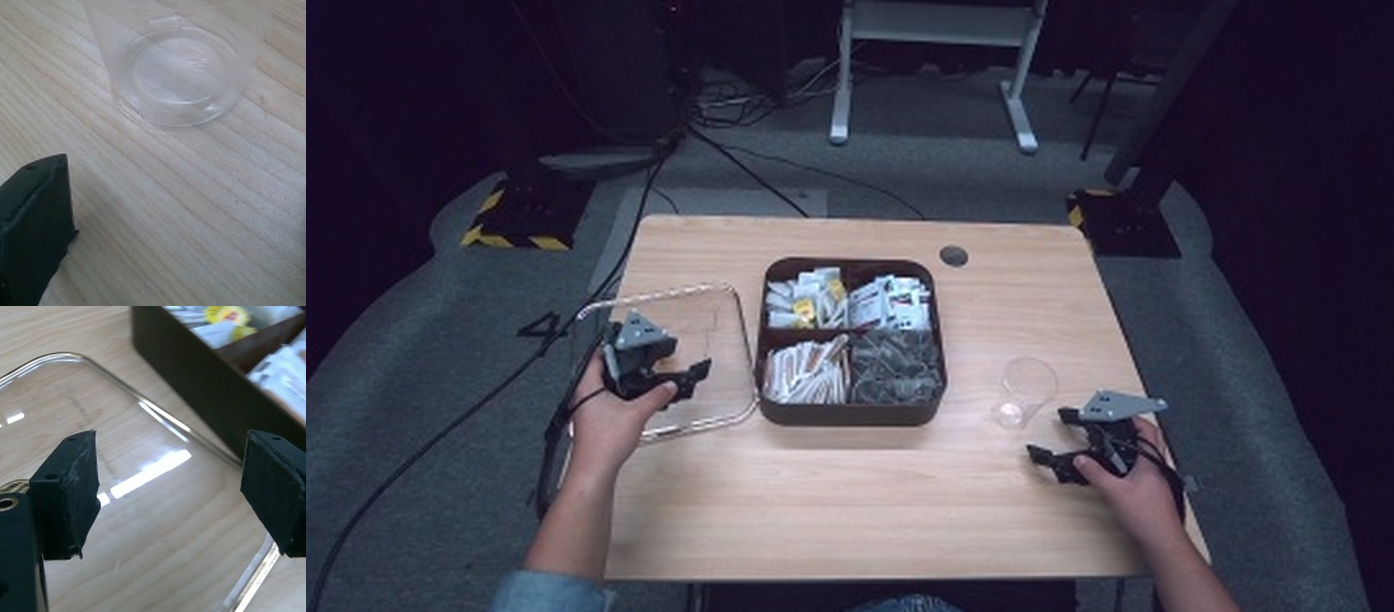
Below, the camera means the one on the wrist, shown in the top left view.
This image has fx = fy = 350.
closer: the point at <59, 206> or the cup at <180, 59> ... The point at <59, 206>
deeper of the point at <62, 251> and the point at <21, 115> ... The point at <21, 115>
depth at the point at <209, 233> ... 10.0cm
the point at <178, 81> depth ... 11.6cm
